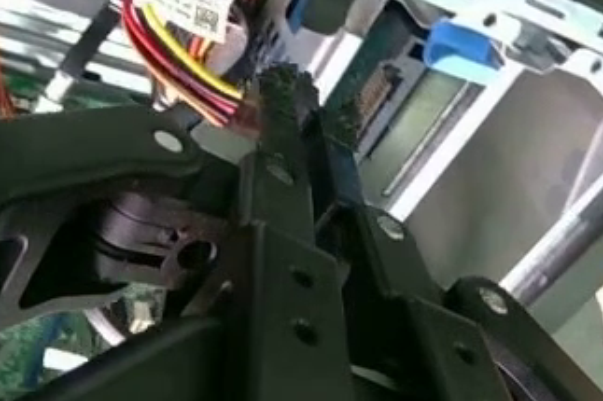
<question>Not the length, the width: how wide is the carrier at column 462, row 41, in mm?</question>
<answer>around 11 mm</answer>
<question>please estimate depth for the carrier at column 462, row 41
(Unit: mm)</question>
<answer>around 166 mm</answer>
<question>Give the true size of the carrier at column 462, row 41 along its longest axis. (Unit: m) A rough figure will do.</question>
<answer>around 0.02 m</answer>
